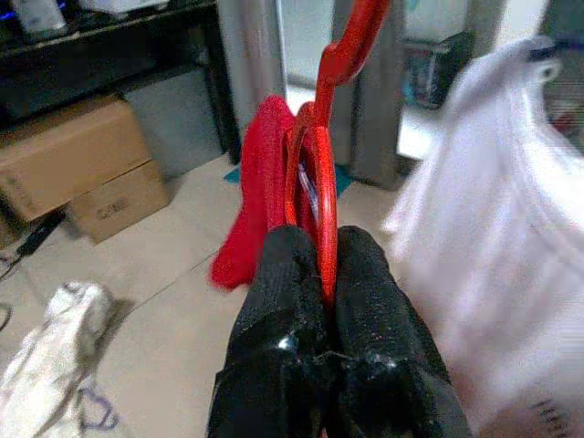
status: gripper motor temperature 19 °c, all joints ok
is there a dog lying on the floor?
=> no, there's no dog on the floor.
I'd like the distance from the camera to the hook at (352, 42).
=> About 6.5 centimeters from the camera.
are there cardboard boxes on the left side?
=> yes, there are.
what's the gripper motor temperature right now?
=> the gripper motor is at 19 °c.
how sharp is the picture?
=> it's rather blurry and grainy, especially towards the edges.
